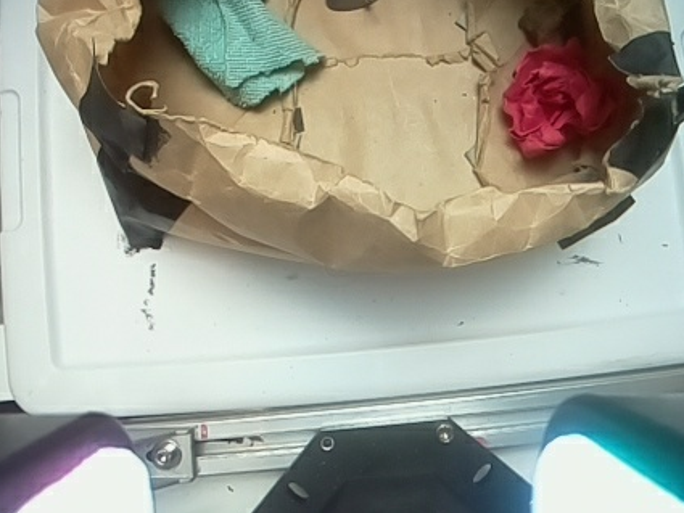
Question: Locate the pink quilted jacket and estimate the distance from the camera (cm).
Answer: I can't tell, because I don't see any pink quilted jacket.

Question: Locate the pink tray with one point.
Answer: I can't spot any pink tray.

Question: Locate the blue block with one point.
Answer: This image doesn't seem to have a blue block in it.

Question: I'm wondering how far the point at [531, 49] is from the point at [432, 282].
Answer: 14.7 centimetres

